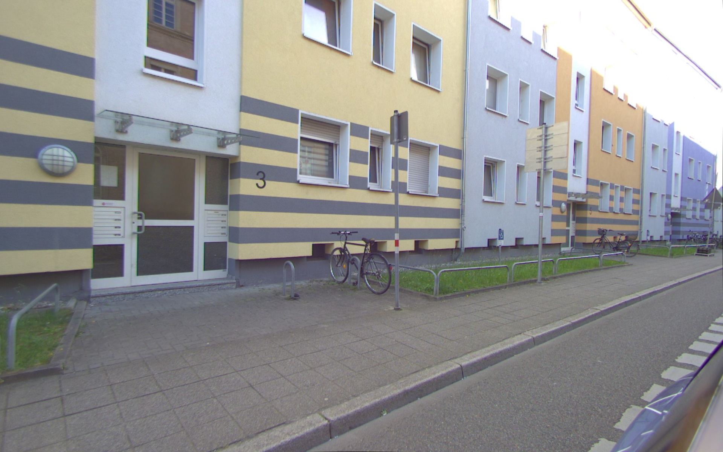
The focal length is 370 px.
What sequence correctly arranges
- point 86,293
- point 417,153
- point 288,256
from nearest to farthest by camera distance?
1. point 86,293
2. point 288,256
3. point 417,153

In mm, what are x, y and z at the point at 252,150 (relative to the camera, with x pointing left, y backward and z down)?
(1855, -6655, -1228)

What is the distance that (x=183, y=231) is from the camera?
6.33 meters

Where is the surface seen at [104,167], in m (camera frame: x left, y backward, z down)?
(3.79, -5.63, -0.79)

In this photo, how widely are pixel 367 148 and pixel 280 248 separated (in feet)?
9.86

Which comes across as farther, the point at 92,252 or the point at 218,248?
the point at 218,248

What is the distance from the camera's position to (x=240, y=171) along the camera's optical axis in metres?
6.49

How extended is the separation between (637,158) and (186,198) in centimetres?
2275

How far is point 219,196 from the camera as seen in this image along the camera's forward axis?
679cm

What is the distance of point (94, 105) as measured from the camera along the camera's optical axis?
16.7ft

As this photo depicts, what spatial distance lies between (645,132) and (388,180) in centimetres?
1979

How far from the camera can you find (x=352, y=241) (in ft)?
23.6

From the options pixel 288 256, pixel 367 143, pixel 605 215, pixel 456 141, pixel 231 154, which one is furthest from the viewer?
pixel 605 215

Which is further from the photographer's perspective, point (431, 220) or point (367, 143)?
point (431, 220)

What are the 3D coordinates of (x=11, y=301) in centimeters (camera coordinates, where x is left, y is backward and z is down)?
(433, -469, 96)

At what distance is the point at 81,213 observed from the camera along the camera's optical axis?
507 cm

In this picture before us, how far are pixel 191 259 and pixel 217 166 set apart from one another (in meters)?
1.65

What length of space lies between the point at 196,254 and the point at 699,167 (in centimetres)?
3407

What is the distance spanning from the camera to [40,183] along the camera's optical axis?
4.75 metres

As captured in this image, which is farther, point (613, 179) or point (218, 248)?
point (613, 179)

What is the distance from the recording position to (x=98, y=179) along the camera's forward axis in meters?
5.56

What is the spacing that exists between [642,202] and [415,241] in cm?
1790

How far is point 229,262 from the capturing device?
6.85 metres
